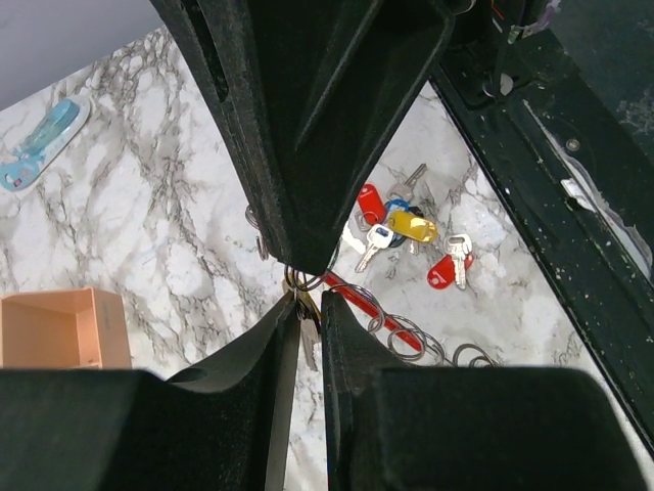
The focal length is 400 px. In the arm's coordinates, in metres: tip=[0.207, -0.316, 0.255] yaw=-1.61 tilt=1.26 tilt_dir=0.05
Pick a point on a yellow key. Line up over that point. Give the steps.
Yellow key: pixel (419, 229)
Spot straight below the gripper: (392, 362)
Error right in the image ≈ 0.035 m
Error up in the image ≈ 0.121 m
Image right, in the arm's axes = (cos(yaw), sin(yaw)) = (cos(-1.61), sin(-1.61)) = (-0.039, -0.999)
Image up, in the arm's axes = (-sin(yaw), cos(yaw)) = (0.999, -0.039)
Move = error right × image right + error up × image up = 0.035 × (-0.039, -0.999) + 0.121 × (0.999, -0.039) = (0.120, -0.040) m
Goal = tip + move = (0.207, -0.316) + (0.120, -0.040) = (0.327, -0.356) m
Distance to move = √(0.120² + (-0.040)²) = 0.126 m
Already lined up (within 0.02 m)? 0.126 ≥ 0.02, so no
